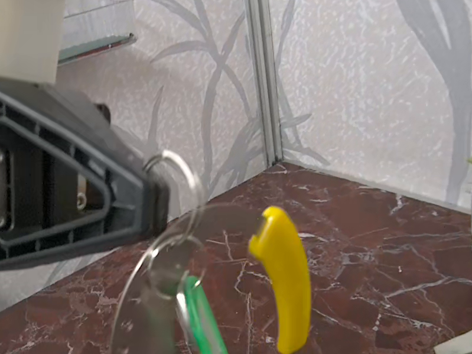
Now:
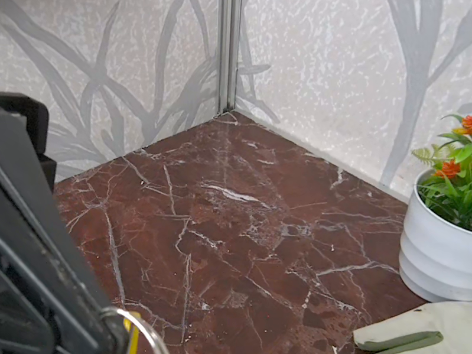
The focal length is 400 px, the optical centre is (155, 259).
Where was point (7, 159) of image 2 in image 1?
moved
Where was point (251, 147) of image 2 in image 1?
[303, 190]
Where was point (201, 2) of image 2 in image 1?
[237, 73]
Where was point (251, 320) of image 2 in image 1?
[318, 348]
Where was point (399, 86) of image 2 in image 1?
[443, 104]
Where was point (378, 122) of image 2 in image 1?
[430, 142]
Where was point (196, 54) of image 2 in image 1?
[238, 117]
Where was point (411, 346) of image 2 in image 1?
out of view
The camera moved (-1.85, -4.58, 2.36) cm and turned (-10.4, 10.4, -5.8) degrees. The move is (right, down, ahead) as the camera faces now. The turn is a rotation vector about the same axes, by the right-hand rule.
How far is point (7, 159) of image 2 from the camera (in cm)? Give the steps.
In image 1: it moved, so can't triangulate
Depth by eye: about 10.9 cm
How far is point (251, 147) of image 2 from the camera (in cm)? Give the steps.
In image 1: (303, 190)
Lens distortion: small, but non-square pixels can throw off triangulation
Depth by eye: about 75.0 cm
